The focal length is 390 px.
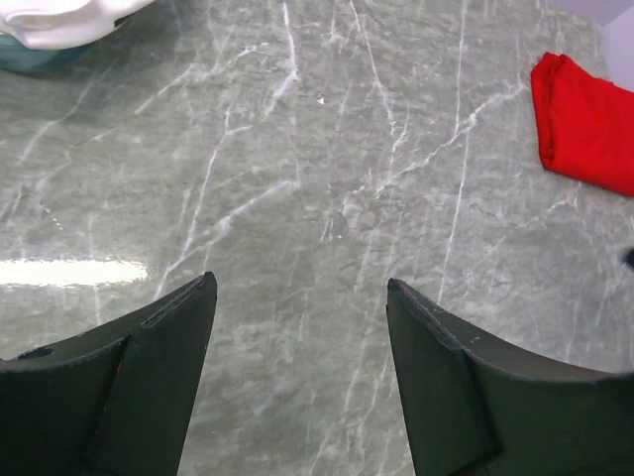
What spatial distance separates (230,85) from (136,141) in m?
0.114

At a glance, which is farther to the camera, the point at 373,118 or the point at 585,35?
the point at 585,35

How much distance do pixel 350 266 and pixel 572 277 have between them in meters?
0.356

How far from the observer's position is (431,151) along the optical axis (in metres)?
0.491

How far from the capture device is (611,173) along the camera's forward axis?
1.922 feet

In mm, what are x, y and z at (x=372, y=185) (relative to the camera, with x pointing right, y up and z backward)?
(65, 62, -443)

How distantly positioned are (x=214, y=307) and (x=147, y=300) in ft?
0.666

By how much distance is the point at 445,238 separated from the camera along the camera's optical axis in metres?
0.469

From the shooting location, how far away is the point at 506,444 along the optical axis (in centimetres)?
6.1

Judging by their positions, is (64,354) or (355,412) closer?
(64,354)

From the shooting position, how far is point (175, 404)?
0.110 m

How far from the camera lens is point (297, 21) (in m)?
0.453

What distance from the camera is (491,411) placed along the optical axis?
0.062 meters

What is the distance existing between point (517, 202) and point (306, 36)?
1.166 ft

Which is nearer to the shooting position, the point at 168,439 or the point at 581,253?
the point at 168,439

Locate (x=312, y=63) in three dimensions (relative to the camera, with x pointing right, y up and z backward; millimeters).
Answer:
(-4, 205, -448)

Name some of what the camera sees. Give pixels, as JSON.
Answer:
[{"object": "teal-rimmed tray", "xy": [35, 55]}]

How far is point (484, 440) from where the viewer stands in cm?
6.6
